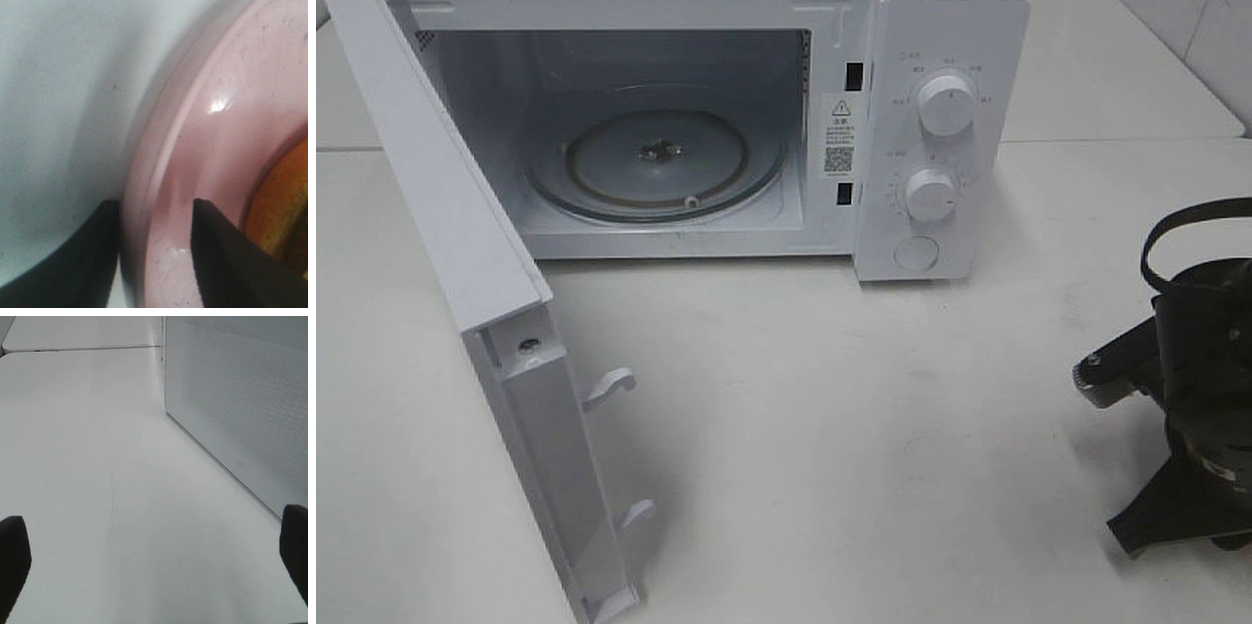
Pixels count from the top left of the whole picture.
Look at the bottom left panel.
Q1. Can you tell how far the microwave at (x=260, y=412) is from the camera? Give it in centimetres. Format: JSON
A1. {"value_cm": 36.8}

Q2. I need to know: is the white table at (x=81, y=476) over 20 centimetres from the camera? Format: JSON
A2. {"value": true}

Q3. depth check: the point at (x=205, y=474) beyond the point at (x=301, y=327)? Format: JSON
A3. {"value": true}

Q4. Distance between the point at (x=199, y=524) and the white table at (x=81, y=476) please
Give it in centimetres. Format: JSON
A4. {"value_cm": 15.6}

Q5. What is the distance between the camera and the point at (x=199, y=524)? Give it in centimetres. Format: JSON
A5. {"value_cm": 42.0}

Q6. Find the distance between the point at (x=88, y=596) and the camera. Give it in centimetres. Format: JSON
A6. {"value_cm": 36.7}

